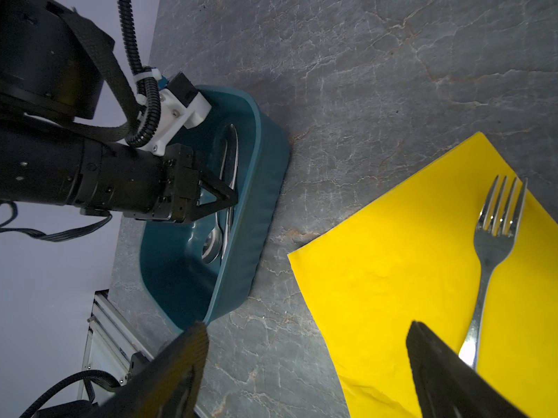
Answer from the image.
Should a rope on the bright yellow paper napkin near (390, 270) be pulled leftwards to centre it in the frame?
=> Yes.
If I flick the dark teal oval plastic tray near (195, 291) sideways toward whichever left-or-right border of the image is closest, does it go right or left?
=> Left.
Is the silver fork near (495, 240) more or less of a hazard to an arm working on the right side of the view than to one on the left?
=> More.
